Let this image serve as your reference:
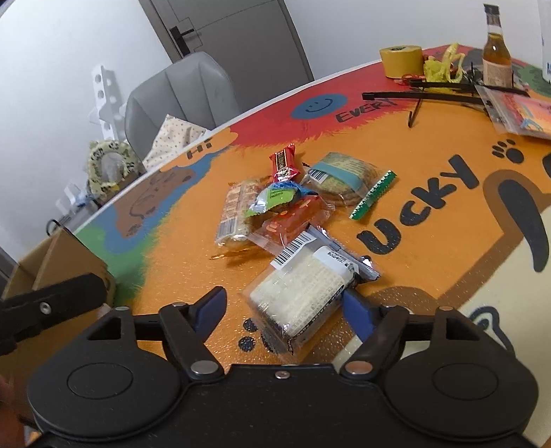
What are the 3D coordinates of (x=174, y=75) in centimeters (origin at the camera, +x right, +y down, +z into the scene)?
(-39.7, -57.7, 85.6)

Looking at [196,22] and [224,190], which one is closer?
[224,190]

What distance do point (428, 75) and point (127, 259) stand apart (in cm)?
49.7

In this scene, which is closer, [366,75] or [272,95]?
[366,75]

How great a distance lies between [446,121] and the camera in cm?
24.7

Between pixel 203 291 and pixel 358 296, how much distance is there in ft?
0.47

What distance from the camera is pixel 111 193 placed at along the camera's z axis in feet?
4.90

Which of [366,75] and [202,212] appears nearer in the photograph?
[202,212]

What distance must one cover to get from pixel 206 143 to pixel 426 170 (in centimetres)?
36.5

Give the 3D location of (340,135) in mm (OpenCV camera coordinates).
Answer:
(78, -108, 300)

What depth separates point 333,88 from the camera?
42.0cm

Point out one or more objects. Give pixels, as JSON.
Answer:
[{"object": "clear-wrapped cracker pack", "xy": [303, 290]}]

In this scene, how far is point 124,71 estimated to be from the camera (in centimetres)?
133.0

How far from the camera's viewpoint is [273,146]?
1.115 ft

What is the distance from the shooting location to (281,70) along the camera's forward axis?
65.97 inches

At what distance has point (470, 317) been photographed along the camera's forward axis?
12.0 centimetres

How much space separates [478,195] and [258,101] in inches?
72.66

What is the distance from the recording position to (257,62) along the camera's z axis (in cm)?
159.6
